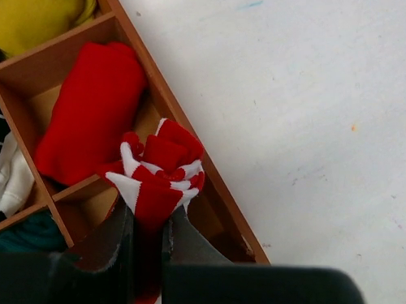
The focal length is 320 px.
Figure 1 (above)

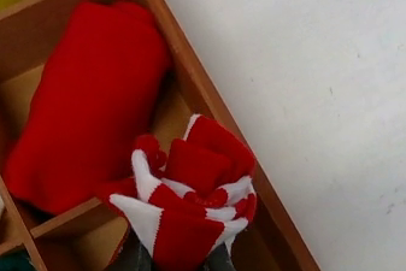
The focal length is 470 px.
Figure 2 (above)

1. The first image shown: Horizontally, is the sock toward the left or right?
Left.
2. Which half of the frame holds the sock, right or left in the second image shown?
Left.
